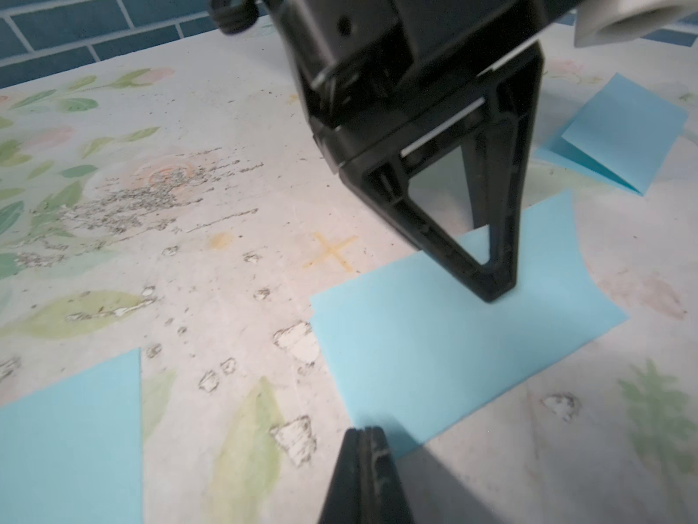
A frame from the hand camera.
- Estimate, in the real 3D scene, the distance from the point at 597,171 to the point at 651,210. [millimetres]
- 36 millimetres
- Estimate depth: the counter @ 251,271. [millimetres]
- 147 millimetres
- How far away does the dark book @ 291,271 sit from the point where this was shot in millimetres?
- Can't see any dark book
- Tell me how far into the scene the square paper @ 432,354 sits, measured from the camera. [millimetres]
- 114 millimetres
